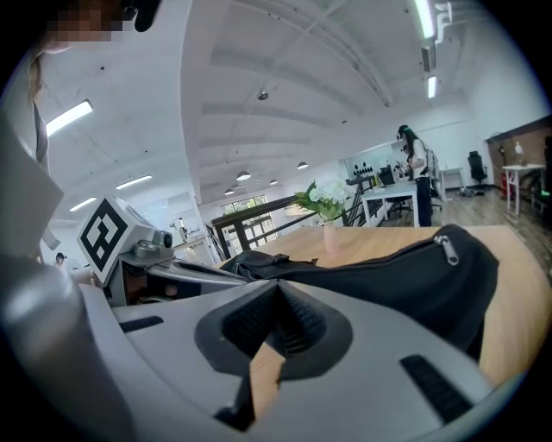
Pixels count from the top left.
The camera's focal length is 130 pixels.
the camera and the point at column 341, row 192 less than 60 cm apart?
Yes.
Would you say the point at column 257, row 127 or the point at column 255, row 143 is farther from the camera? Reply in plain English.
Out of the point at column 257, row 127 and the point at column 255, row 143, the one further from the camera is the point at column 255, row 143.
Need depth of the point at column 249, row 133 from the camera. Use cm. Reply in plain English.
In camera coordinates, the point at column 249, row 133 has a depth of 386 cm.
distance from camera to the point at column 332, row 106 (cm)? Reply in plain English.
The point at column 332, row 106 has a depth from the camera of 320 cm.
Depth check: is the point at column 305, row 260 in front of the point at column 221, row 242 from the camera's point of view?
Yes.
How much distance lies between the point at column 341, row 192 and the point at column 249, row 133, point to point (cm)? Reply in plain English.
Going straight from the point at column 341, row 192 to the point at column 249, row 133 covers 459 cm.
